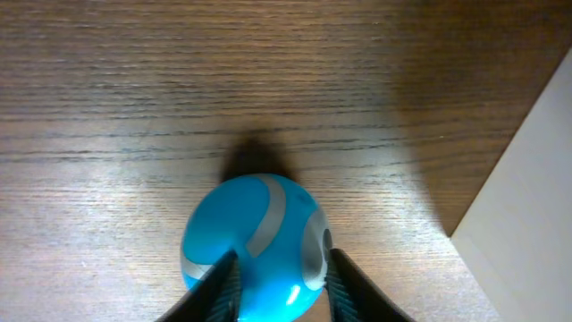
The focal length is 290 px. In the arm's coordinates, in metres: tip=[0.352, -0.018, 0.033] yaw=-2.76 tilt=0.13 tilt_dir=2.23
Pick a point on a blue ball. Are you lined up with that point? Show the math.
Blue ball: at (259, 217)
Spot straight below the gripper: (284, 264)
Gap right in the picture ≈ -0.008 m
Gap up in the picture ≈ 0.013 m
Picture right, in the arm's axes = (cos(yaw), sin(yaw)) = (cos(-2.76), sin(-2.76)) = (-0.928, -0.372)
Picture up, in the arm's axes = (-sin(yaw), cos(yaw)) = (0.372, -0.928)
Move = gap right × picture right + gap up × picture up = -0.008 × (-0.928, -0.372) + 0.013 × (0.372, -0.928) = (0.012, -0.009) m
Target = tip + move = (0.352, -0.018) + (0.012, -0.009) = (0.364, -0.027) m
Distance to move = √(0.012² + (-0.009)²) = 0.015 m
Lined up (within 0.02 m)? 0.015 < 0.02, so yes
